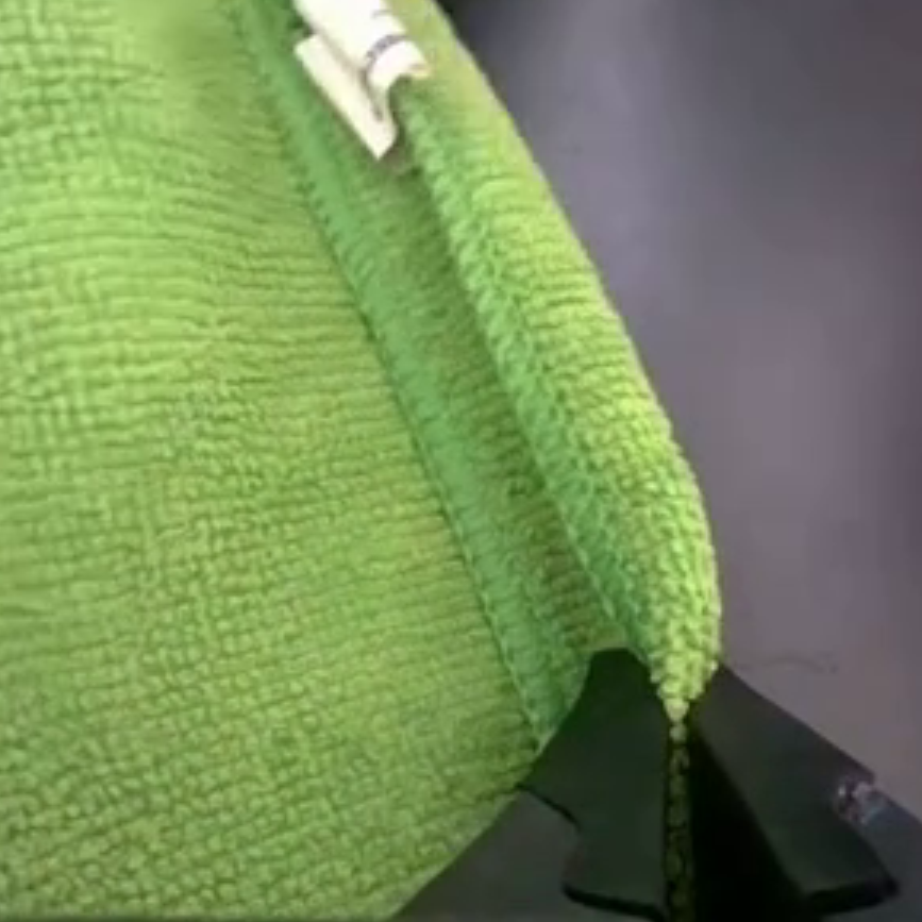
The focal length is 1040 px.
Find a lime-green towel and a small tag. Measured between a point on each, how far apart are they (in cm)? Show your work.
Lime-green towel: at (122, 502), depth ~ 10.2 cm
Small tag: at (355, 55), depth ~ 12.1 cm
Difference in the image plane ~ 5.7 cm
Depth difference = 12.1 - 10.2 = 1.9 cm
Distance = sqrt(difference in the image plane**2 + depth difference**2) = sqrt(5.7**2 + 1.9**2) = 6.0 cm
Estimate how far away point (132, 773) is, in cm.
9.6
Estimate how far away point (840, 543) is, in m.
0.165
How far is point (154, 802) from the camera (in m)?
0.096
